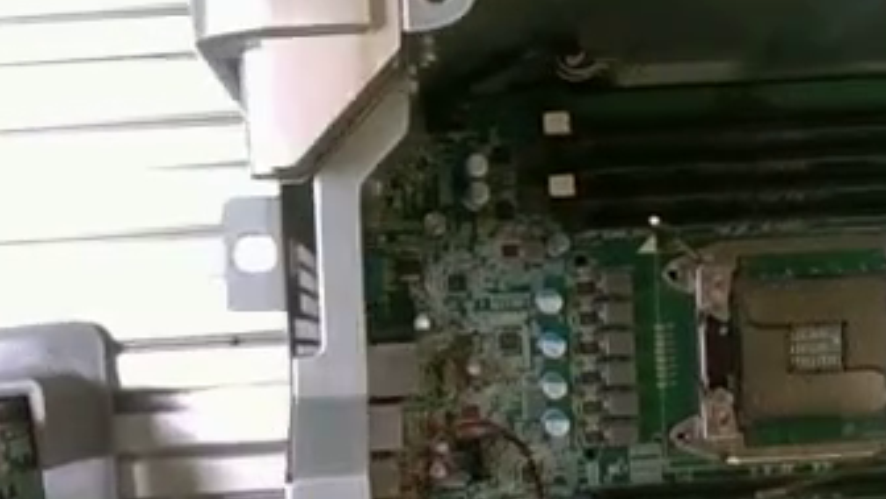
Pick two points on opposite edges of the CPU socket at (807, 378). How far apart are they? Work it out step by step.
Actual size ~ 7.4 cm
Opposite edges: (802, 240), (810, 456)
Size in pixels = sqrt((810 - 802)**2 + (456 - 240)**2) = 216 px
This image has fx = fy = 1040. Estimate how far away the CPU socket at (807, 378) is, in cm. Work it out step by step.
Distance from the camera = focal length * actual size / size in pixels = 1040 * 7.4 / 216 = 35.6 cm
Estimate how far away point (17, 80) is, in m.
0.373
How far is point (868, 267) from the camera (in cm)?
35.2
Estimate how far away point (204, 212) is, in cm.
37.5
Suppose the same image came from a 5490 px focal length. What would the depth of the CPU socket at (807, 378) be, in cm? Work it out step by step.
Distance from the camera = focal length * actual size / size in pixels = 5490 * 7.4 / 216 = 188.1 cm
